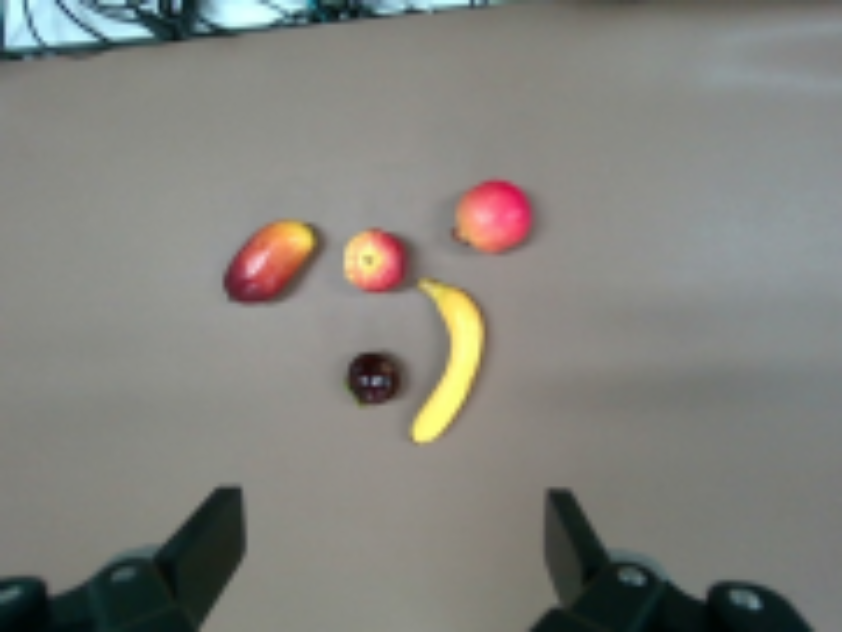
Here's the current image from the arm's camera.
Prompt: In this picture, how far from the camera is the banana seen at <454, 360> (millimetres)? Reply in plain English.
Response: Depth: 568 mm.

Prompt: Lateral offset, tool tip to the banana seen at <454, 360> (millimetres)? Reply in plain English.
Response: Best guess: 42 mm to the right.

